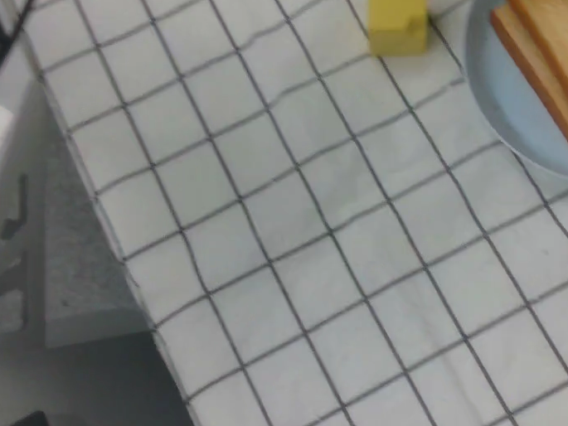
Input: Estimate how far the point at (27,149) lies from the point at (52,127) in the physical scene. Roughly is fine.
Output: 2cm
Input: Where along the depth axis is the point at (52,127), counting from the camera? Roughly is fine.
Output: 55cm
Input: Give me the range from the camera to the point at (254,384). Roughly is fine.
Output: 43cm
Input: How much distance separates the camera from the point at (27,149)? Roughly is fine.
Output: 55cm
